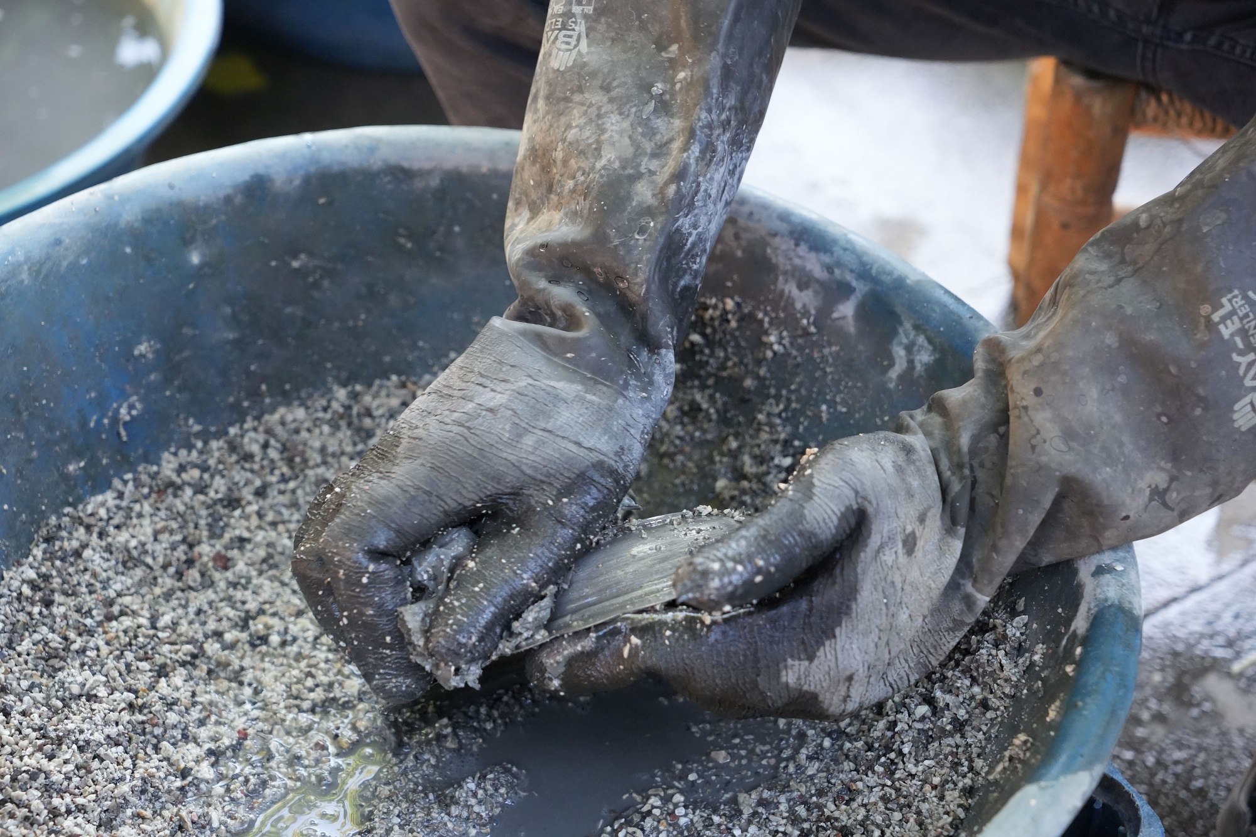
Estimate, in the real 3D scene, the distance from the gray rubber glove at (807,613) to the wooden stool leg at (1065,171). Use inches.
roughly 20.6 in
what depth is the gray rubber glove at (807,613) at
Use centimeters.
roughly 59.2 cm
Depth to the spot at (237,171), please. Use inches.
roughly 29.7 in
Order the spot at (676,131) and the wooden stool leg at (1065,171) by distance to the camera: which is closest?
the spot at (676,131)
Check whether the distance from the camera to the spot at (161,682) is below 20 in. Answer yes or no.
no
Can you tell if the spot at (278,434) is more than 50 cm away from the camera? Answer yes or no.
yes
